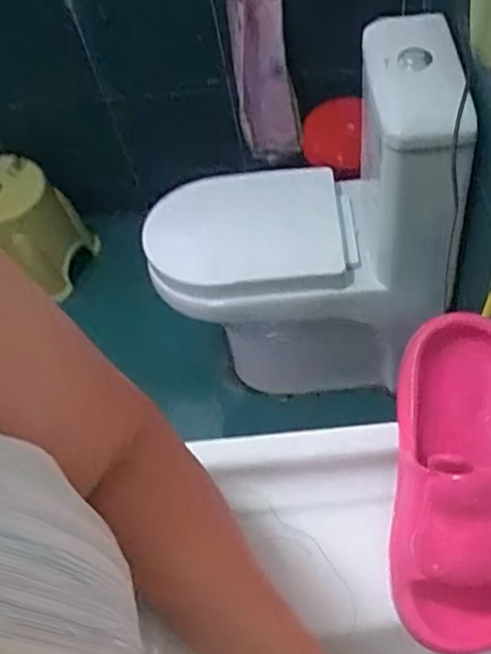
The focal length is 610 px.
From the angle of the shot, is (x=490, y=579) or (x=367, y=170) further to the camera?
(x=367, y=170)

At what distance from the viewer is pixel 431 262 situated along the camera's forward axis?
1.515m

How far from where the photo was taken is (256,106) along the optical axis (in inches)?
77.49

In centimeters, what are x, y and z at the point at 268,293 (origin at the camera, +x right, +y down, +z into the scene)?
(5.7, -6.0, 136.5)

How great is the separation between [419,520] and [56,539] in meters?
0.237

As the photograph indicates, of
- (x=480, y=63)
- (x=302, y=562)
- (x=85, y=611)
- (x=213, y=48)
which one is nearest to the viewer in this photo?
(x=85, y=611)

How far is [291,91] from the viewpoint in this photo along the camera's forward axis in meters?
1.910

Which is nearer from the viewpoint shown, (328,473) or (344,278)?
(328,473)

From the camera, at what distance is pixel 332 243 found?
1.455 metres

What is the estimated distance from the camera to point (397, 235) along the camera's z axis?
1565 mm

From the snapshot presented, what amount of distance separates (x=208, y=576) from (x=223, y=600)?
0.019 m

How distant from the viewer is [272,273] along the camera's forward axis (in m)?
1.430

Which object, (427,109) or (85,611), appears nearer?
(85,611)

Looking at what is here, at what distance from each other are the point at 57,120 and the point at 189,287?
2.839 ft

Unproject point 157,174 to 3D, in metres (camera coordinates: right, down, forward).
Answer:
(-0.235, -0.420, 2.085)

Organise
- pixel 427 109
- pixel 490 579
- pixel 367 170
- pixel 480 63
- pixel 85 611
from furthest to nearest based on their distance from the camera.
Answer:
pixel 367 170, pixel 427 109, pixel 480 63, pixel 490 579, pixel 85 611

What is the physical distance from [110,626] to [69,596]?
34 millimetres

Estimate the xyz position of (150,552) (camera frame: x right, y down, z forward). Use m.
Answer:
(-0.059, 0.138, 0.369)

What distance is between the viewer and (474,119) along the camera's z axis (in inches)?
43.75

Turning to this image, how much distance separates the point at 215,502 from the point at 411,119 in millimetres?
1045

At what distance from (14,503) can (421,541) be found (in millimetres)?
256

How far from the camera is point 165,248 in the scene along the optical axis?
4.704ft

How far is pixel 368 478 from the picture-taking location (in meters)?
0.468
